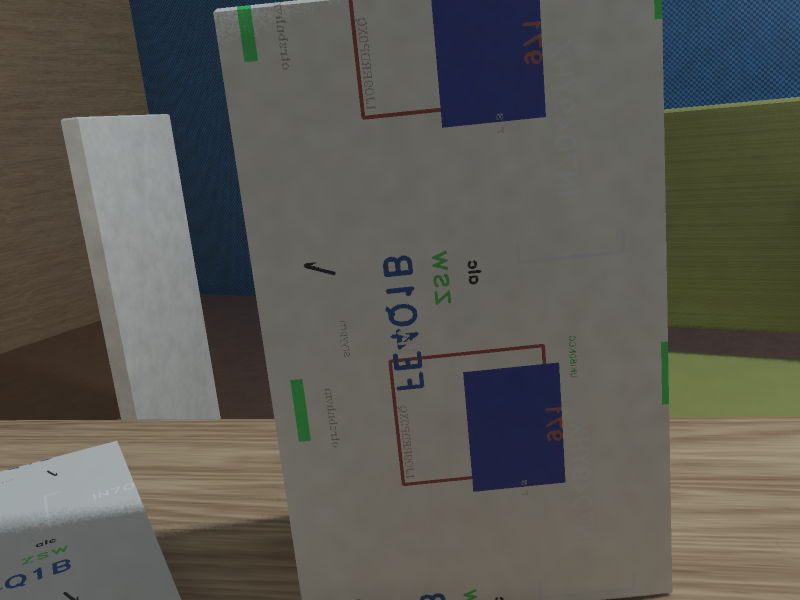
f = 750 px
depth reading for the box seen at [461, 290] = 181mm
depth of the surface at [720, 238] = 1145mm
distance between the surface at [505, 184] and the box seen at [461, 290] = 27mm
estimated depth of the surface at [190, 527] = 264mm
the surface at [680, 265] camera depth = 1184mm
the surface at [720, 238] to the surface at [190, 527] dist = 1060mm
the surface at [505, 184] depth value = 176mm
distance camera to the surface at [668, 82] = 2869mm
